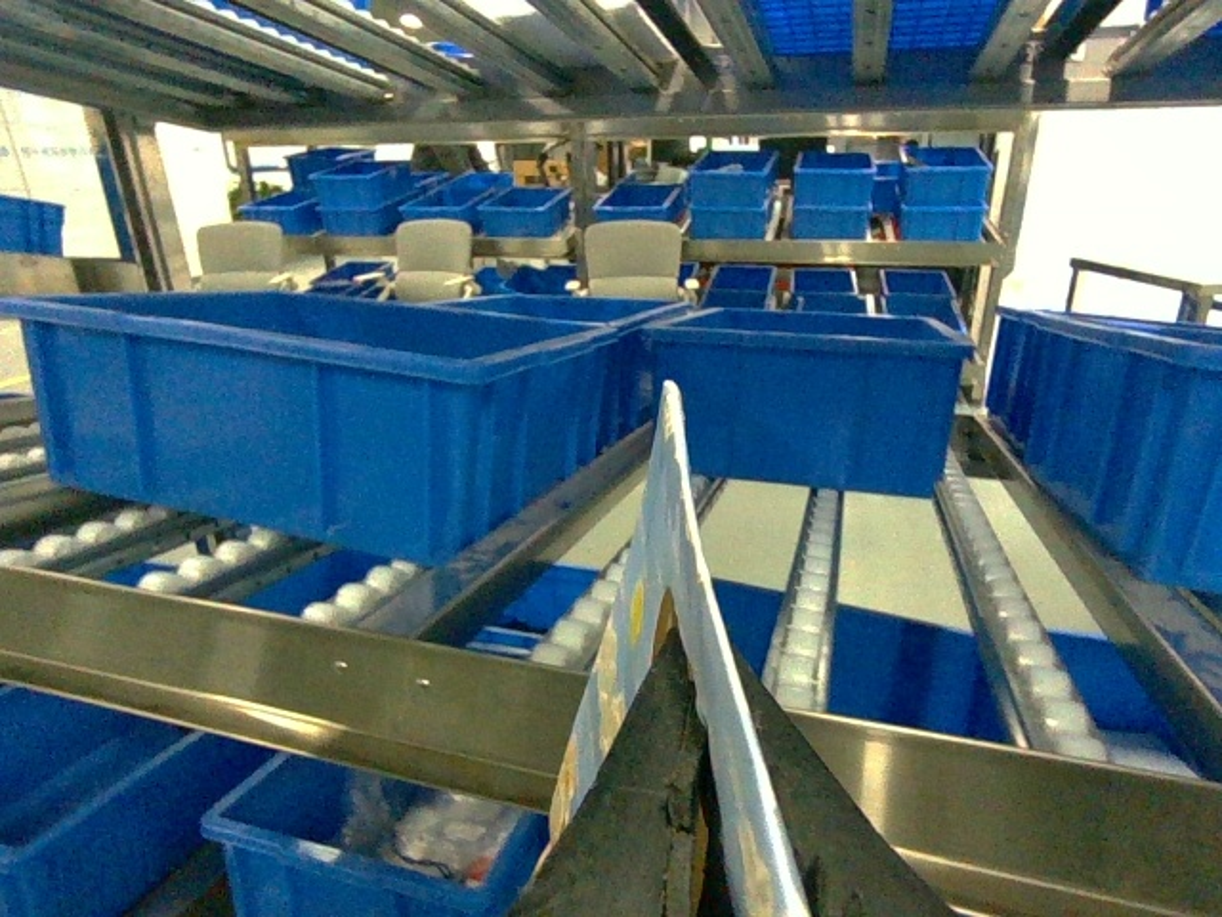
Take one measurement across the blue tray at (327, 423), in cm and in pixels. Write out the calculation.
True span ≈ 50.6 cm
Endpoints: (36, 390), (592, 454)
Span in pixels = √((592 - 36)² + (454 - 390)²) = 560 px
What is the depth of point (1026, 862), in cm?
37.3
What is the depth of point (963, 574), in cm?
68.3
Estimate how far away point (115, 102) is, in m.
1.17
